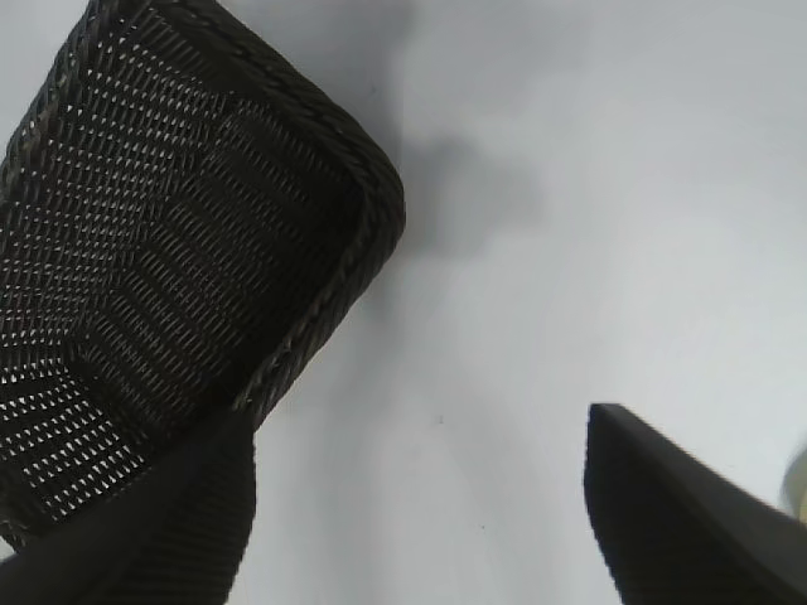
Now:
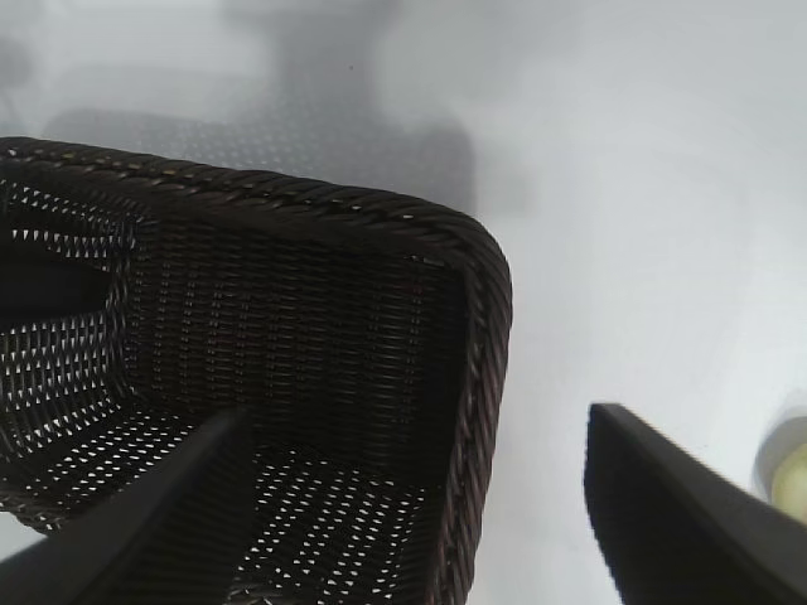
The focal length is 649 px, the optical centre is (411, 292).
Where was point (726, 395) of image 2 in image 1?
[753, 416]
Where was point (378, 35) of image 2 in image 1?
[398, 58]
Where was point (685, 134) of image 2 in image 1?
[706, 152]
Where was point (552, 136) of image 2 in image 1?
[572, 156]
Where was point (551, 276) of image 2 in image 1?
[572, 295]
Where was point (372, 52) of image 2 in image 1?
[392, 74]
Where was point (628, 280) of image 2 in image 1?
[650, 299]
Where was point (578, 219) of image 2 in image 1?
[598, 238]
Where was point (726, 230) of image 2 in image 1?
[750, 248]
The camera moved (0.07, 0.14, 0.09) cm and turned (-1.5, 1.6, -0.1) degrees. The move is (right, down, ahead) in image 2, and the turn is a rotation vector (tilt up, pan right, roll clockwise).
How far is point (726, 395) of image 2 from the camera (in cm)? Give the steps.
Same point in image 1: (753, 416)
Lens distortion: small
Without the rotation = (753, 416) rotated by (1.5, -1.6, 0.1) degrees = (728, 397)
Shift in x = 728 - 726 = 2 px, too small to triangulate
Estimated depth ~ 30.3 cm
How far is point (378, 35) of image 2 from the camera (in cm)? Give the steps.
Same point in image 1: (398, 58)
Lens distortion: small
Without the rotation = (398, 58) rotated by (1.5, -1.6, 0.1) degrees = (380, 38)
Shift in y = 38 - 35 = 3 px, too small to triangulate
Estimated depth ~ 33.8 cm
